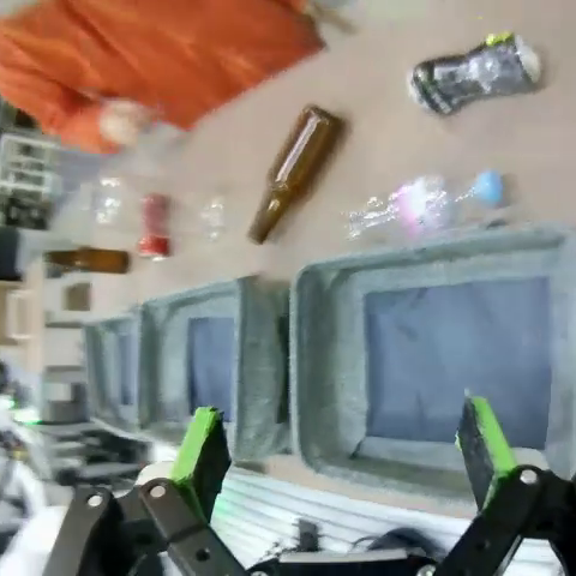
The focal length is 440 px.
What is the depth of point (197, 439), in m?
0.116
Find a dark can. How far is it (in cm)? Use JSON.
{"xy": [474, 72], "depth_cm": 37.2}
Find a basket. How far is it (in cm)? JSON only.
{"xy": [318, 361], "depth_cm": 47.4}
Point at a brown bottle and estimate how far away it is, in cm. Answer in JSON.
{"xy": [295, 171], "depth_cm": 52.5}
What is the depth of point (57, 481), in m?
1.932
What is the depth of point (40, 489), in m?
1.837
